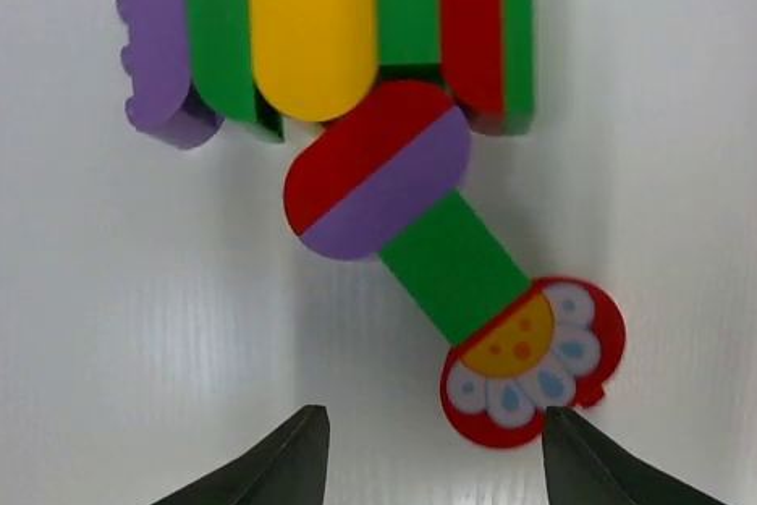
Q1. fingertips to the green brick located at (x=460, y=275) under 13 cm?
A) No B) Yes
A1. B)

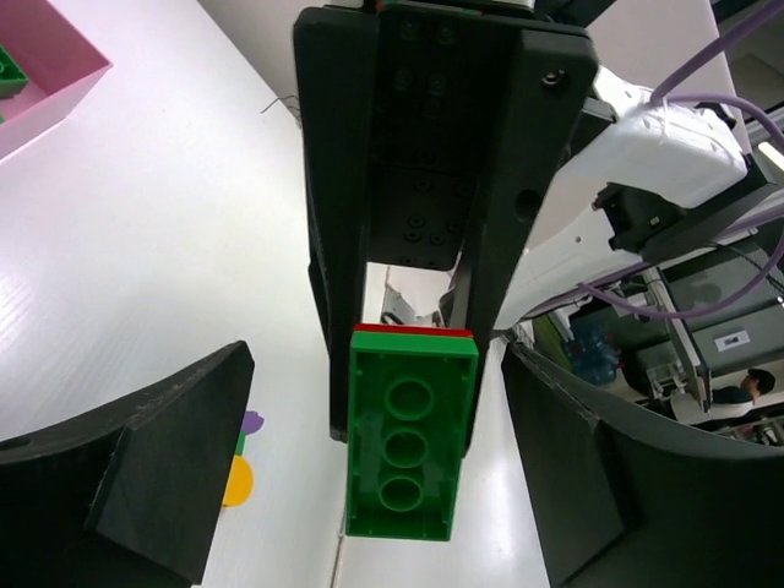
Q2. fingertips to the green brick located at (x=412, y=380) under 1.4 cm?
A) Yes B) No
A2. B)

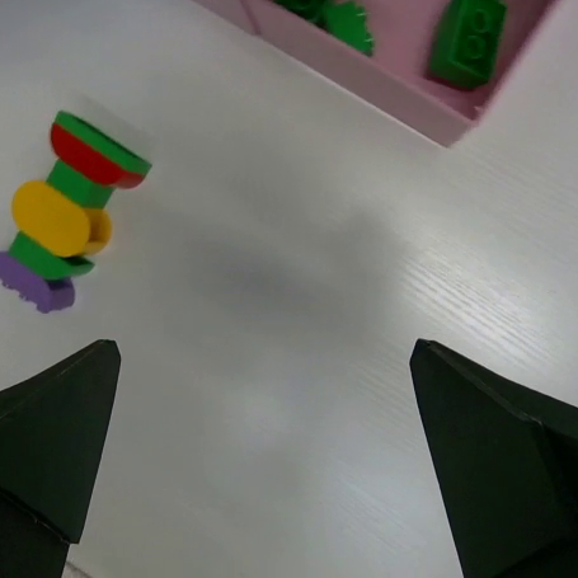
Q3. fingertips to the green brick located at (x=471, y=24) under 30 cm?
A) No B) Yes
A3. B)

